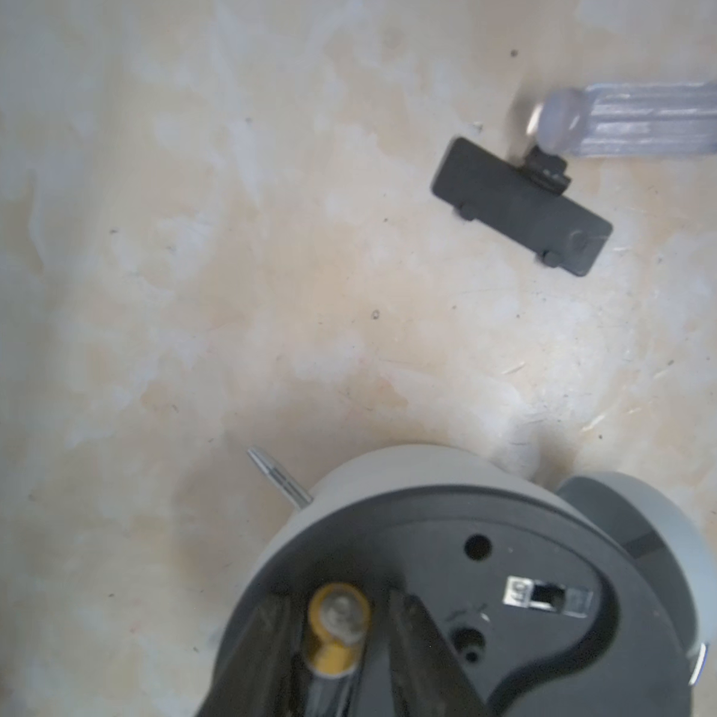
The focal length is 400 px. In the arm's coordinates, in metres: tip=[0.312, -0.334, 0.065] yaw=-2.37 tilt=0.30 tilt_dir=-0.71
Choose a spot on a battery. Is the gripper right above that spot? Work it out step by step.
Battery: pixel (339, 618)
Where the gripper would land: (327, 605)
Offset right in the image ~ 0.003 m
Offset up in the image ~ 0.010 m, after correcting for the viewing angle (in raw pixels, the point is below the landing spot)
Image right, in the arm's axes = (cos(yaw), sin(yaw)) = (cos(-2.37), sin(-2.37)) = (-0.717, -0.697)
Image up, in the arm's axes = (-sin(yaw), cos(yaw)) = (0.697, -0.717)
Move = offset right * image right + offset up * image up = 0.003 * (-0.717, -0.697) + 0.010 * (0.697, -0.717) = (0.005, -0.009) m
Goal = tip + move = (0.312, -0.334) + (0.005, -0.009) = (0.317, -0.343) m
Distance to move = sqrt(0.005**2 + (-0.009)**2) = 0.010 m
Lined up (within 0.02 m)? 0.010 < 0.02, so yes
